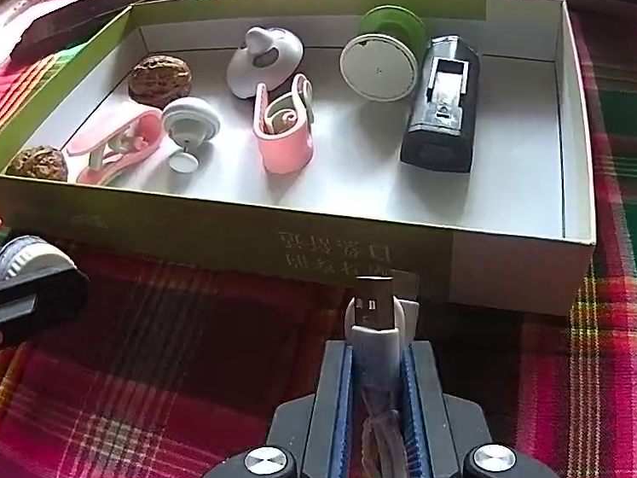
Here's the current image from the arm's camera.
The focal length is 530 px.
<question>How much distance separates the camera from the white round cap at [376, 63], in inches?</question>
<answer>8.4 in</answer>
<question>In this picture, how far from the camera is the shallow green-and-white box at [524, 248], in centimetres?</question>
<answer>13.2 cm</answer>
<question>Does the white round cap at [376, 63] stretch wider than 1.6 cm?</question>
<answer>Yes</answer>
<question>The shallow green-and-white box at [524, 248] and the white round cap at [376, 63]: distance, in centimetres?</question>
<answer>11.6 cm</answer>
